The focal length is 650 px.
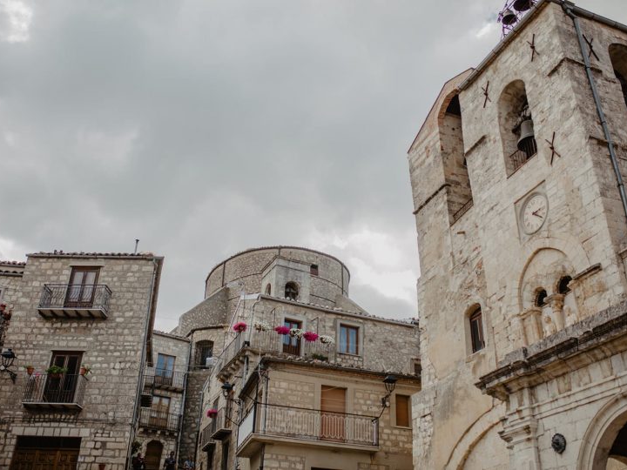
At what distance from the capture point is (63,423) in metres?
20.2

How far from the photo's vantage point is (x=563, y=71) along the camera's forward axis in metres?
14.6

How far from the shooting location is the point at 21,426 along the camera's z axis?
20.1m

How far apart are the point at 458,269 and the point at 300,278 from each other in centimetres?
2070

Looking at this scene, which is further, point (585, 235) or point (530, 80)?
point (530, 80)

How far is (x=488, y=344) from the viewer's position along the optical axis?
1518cm

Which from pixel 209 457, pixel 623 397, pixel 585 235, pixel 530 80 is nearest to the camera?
pixel 623 397

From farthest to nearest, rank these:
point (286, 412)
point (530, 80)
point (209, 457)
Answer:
point (209, 457), point (286, 412), point (530, 80)

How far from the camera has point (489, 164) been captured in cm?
1651

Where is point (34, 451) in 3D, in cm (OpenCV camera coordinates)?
(-860, 667, 1990)

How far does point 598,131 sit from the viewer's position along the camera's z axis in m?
13.7

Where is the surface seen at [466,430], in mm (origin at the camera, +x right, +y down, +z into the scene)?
(3579, 4581, 15268)

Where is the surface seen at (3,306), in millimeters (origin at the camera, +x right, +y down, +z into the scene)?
(-11567, 2678, 24049)

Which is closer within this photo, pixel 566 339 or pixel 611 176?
pixel 566 339

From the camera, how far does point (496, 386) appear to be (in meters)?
8.51

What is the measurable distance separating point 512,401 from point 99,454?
50.8 ft

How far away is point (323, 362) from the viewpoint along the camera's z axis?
2133 centimetres

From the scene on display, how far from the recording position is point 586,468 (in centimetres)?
706

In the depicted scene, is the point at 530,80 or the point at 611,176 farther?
the point at 530,80

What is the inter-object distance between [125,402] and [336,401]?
22.3ft

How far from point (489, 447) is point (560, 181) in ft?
19.9

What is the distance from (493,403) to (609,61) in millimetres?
8457

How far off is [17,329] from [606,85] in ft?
62.9
